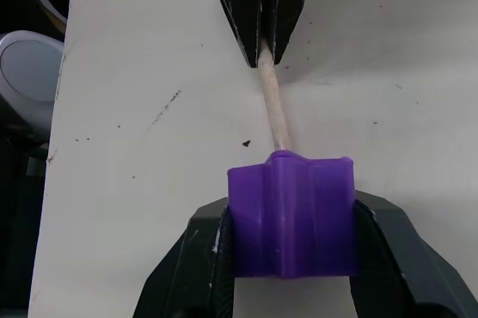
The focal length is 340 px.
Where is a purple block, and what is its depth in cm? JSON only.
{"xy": [291, 202], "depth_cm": 7.8}
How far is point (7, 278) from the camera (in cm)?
26.1
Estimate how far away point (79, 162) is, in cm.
11.7
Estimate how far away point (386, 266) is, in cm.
6.4
